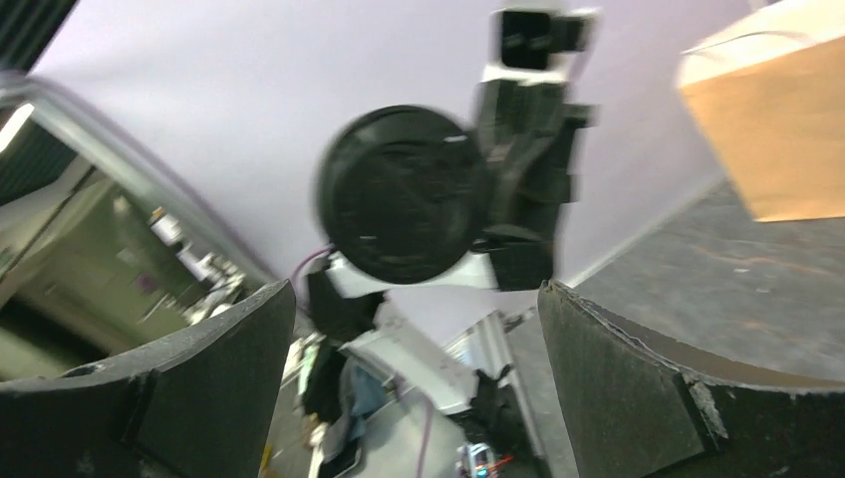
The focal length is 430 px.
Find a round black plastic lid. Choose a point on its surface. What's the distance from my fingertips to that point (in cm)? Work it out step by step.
Where the fingertips would meet: pixel (415, 289), depth ≈ 15.0 cm
Round black plastic lid: pixel (403, 173), depth ≈ 20.0 cm
Ahead = object depth − fingertip depth = 20.0 − 15.0 = 5.0 cm
Right of the fingertips ≈ -0.6 cm
Down from the fingertips ≈ -4.8 cm
Total distance = √(ahead² + right² + down²) = √(5.0² + (-0.6)² + (-4.8)²) = 7.0 cm
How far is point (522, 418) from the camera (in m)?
0.708
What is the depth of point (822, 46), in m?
0.433
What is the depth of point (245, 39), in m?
0.697
